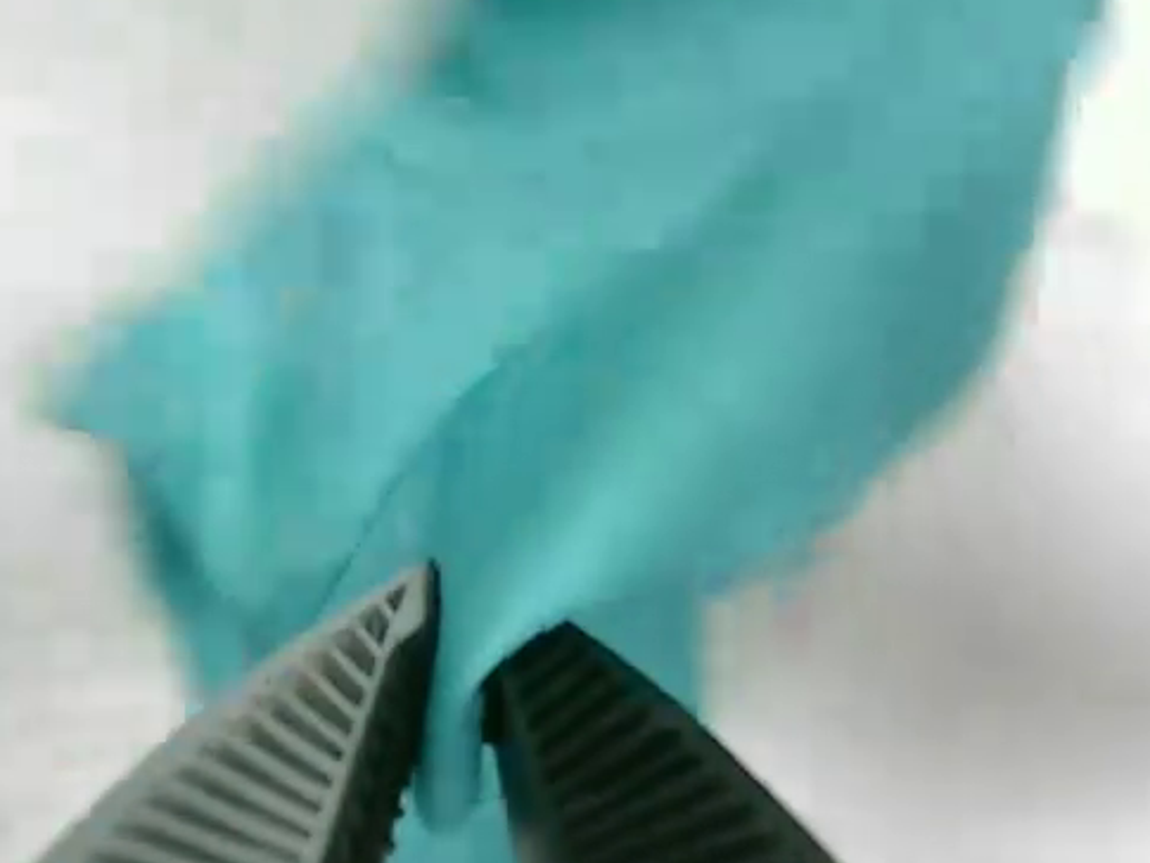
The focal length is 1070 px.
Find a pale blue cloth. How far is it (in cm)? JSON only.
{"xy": [420, 318], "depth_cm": 22.7}
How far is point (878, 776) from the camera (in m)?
0.25
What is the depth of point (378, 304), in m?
0.23
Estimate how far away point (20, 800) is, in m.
0.28
